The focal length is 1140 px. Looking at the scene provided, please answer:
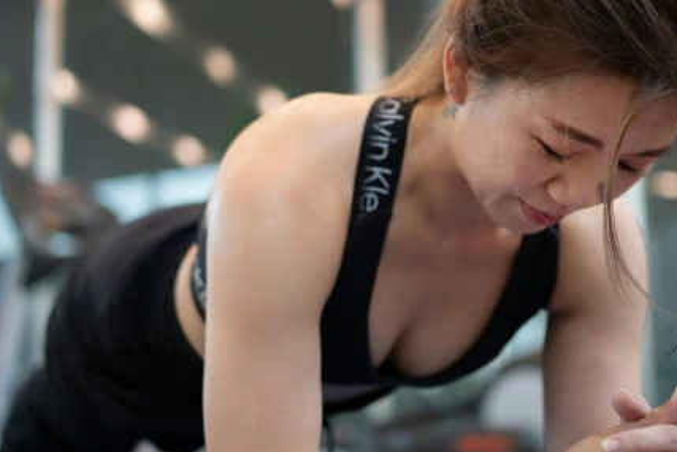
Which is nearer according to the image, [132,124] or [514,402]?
[514,402]

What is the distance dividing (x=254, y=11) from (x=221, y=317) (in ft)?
16.0

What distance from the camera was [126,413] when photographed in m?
1.77

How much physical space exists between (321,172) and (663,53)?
0.36 metres

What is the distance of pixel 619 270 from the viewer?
49.4 inches

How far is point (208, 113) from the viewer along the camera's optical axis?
5.65 metres

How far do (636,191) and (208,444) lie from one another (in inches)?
190

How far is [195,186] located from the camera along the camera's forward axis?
18.4 ft

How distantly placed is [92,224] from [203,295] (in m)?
2.83

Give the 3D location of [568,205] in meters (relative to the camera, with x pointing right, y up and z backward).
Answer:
(0.22, 0.02, -1.06)

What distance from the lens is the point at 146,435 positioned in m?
1.87

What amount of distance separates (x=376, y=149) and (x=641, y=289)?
33 centimetres

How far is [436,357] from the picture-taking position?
1380mm

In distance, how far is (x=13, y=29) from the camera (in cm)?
559

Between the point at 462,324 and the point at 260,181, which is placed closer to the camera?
the point at 260,181

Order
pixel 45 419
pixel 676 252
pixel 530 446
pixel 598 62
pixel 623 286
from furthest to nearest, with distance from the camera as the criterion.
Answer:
1. pixel 676 252
2. pixel 530 446
3. pixel 45 419
4. pixel 623 286
5. pixel 598 62

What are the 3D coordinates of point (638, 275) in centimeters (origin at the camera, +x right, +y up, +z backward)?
(35, -6, -132)

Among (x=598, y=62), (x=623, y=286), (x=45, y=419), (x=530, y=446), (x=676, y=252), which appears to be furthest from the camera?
(x=676, y=252)

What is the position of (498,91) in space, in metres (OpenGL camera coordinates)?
(0.15, 0.13, -1.08)

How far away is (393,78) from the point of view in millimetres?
1405

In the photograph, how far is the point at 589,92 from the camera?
1004 millimetres

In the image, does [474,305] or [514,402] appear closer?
[474,305]

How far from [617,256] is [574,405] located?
32cm
